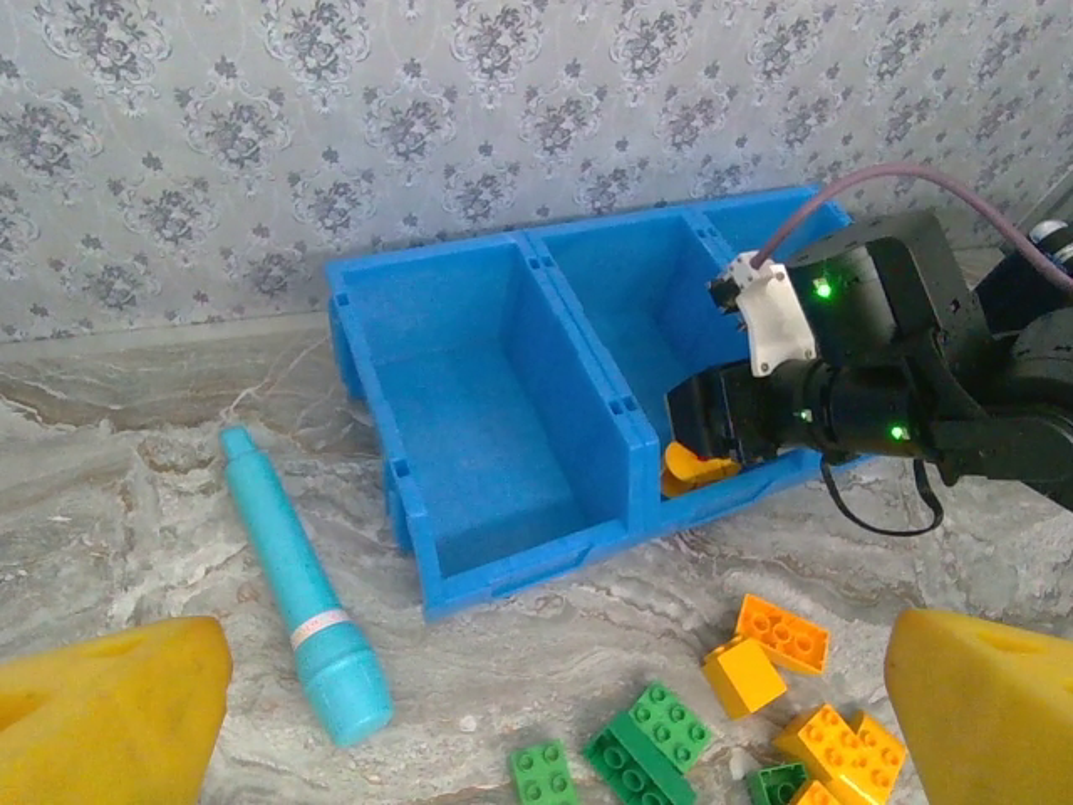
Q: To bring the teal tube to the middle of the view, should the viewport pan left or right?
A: left
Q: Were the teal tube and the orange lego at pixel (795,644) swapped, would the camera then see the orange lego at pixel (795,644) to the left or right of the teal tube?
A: left
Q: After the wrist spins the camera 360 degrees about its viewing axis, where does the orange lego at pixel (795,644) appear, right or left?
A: right
